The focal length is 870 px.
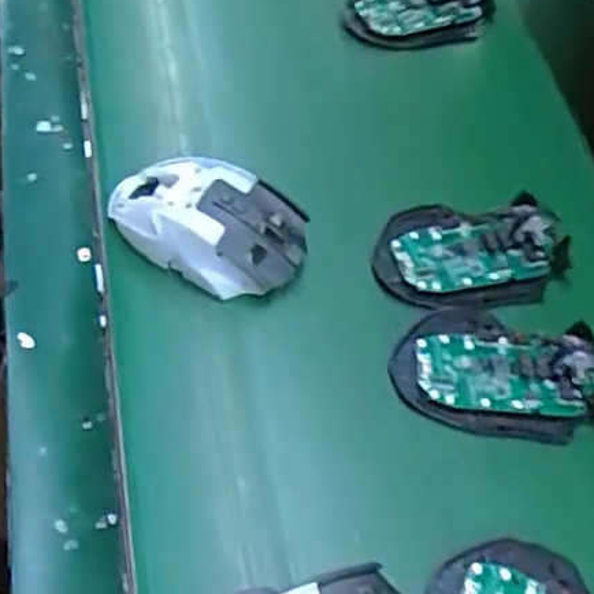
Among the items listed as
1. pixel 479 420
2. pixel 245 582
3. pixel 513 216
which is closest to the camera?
pixel 245 582

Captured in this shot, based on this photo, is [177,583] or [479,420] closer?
[177,583]

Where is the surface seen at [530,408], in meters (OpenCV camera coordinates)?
(0.122, 0.059, 0.459)

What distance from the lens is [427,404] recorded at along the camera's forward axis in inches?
17.89

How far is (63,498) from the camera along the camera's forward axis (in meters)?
0.401

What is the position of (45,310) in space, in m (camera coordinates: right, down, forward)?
(-0.135, 0.007, 0.463)

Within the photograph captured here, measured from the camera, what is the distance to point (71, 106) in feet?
1.750

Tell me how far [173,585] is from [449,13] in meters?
0.444

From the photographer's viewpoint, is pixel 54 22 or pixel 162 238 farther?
pixel 54 22

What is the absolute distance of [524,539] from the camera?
0.422 m

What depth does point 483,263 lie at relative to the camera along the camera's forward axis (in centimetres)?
50.4

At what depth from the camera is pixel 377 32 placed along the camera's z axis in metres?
0.618

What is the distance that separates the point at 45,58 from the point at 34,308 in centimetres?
18.8

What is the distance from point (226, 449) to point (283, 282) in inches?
3.89

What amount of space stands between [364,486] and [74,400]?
0.496ft

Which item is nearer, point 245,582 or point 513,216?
point 245,582

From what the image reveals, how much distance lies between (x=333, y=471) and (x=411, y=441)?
0.044 metres

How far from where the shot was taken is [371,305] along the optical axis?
0.483m

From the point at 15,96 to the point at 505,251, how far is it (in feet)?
1.024

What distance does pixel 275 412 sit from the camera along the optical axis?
17.65 inches

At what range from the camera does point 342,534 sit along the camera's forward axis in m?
0.411

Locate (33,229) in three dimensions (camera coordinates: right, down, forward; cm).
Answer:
(-14.6, -3.8, 47.9)

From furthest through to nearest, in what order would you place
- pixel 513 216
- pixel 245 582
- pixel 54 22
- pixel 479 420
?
pixel 54 22 > pixel 513 216 > pixel 479 420 > pixel 245 582
